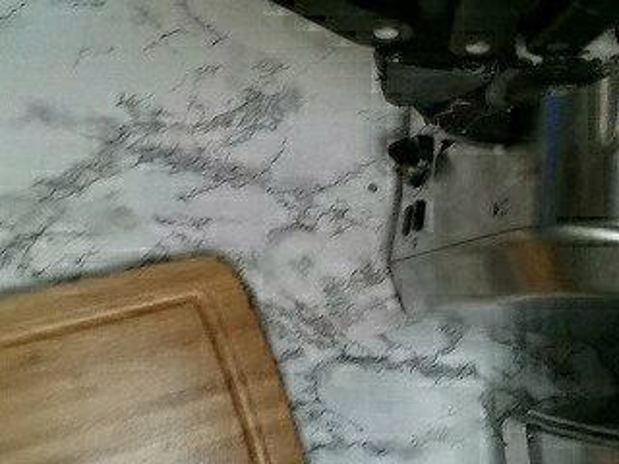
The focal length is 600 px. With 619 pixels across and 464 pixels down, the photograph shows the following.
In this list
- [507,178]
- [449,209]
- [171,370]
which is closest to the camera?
[507,178]

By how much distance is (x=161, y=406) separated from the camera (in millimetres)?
306

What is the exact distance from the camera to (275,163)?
35.3 centimetres

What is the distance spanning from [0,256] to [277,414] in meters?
0.166

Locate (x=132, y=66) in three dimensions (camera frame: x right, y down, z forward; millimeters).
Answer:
(-100, -94, 346)

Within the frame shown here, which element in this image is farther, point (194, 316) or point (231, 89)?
point (231, 89)

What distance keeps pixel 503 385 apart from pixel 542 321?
4.7cm

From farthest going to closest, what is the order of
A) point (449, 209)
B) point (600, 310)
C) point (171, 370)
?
point (600, 310)
point (171, 370)
point (449, 209)

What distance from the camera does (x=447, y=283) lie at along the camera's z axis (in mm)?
267

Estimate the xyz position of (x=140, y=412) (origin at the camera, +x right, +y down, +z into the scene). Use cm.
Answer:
(-8.4, 9.0, 30.4)

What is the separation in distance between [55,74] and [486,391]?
30.7 centimetres

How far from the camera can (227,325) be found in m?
0.318

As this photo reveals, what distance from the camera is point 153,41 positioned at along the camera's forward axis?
1.147 feet

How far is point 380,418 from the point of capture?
1.125 ft

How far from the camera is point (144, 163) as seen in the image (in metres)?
0.340

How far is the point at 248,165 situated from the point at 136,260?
82 mm

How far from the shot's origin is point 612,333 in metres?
0.374

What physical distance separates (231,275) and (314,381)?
0.256ft

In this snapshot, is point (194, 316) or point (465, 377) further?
point (465, 377)

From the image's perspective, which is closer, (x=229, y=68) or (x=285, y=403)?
(x=285, y=403)

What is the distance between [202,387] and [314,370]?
0.065 meters

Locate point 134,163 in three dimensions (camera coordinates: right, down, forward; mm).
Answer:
(-97, -38, 339)

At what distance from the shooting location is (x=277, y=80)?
1.180 ft
